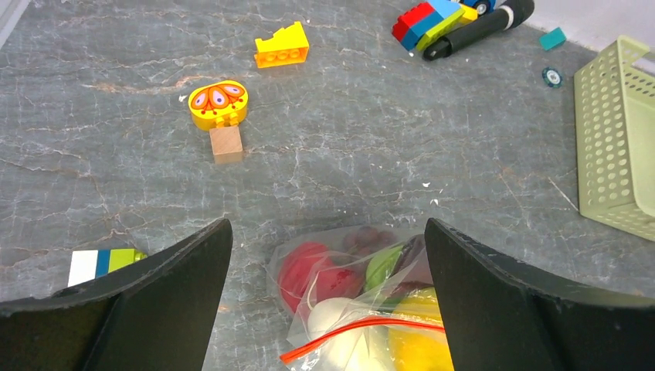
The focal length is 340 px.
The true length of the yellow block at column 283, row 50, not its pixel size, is 7 centimeters.
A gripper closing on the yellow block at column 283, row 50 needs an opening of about 4 centimeters.
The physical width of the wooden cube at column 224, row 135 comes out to 3 centimeters.
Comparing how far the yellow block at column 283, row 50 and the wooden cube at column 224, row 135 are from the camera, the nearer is the wooden cube.
